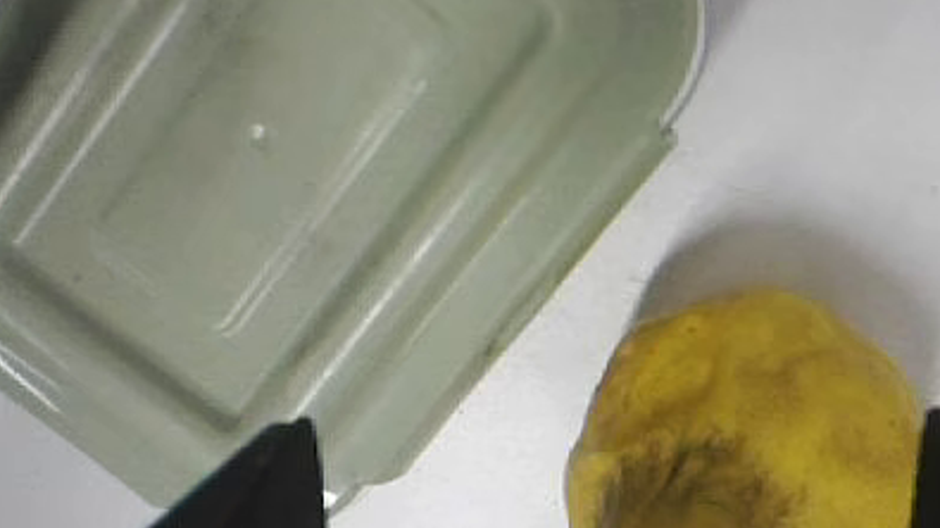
[request] camera to the pear distance pls
Tell me briefly.
[reply] About 20.2 cm.
[request] Lateral offset direction of the pear relative to the TCP: left or right? Tell me briefly.
[reply] For the pear, it's right.
